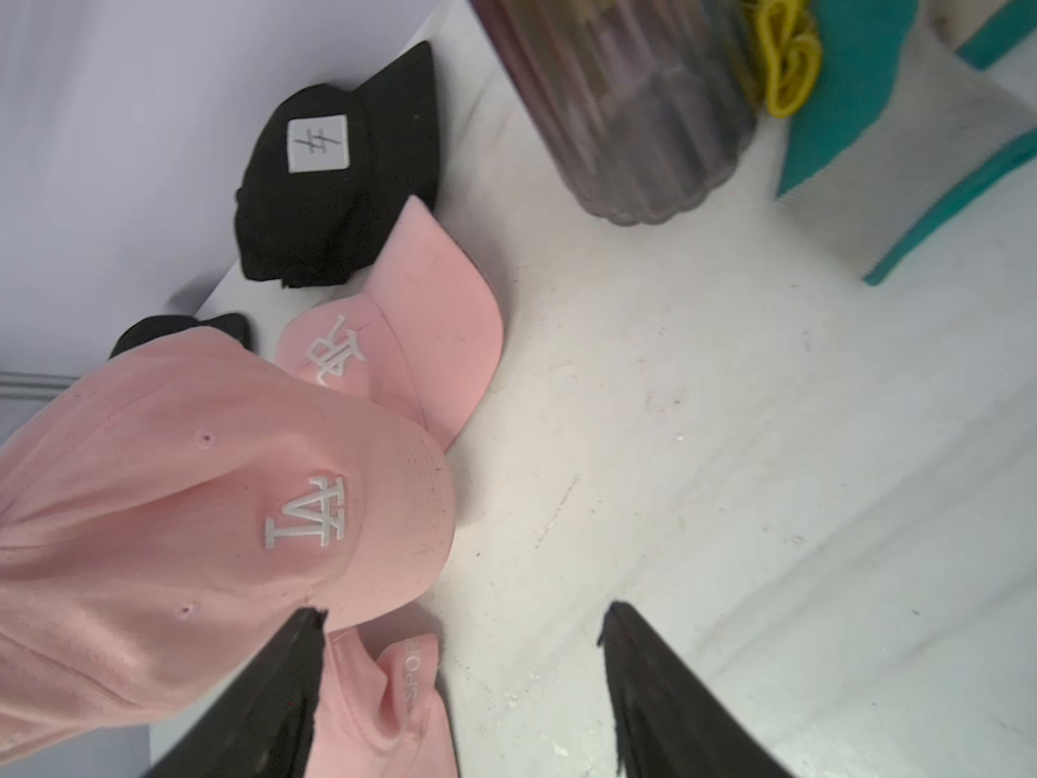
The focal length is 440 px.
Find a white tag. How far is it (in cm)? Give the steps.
Pixel: (316, 136)
Endpoints: (287, 146), (347, 141)
Apparent size = sqrt((347 - 287)^2 + (146 - 141)^2) = 60 px
Physical size ≈ 5.2 cm
Depth = focal length * physical size / apparent size = 440 * 5.2 / 60 = 38.1 cm
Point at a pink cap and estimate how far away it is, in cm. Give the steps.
Pixel: (402, 344)
Endpoints: (359, 293), (476, 406)
Apparent size = sqrt((476 - 359)^2 + (406 - 293)^2) = 163 px
Physical size ≈ 12.5 cm
Depth = focal length * physical size / apparent size = 440 * 12.5 / 163 = 33.7 cm
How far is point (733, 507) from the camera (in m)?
0.22
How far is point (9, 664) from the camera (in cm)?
13.7
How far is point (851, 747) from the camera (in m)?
0.19
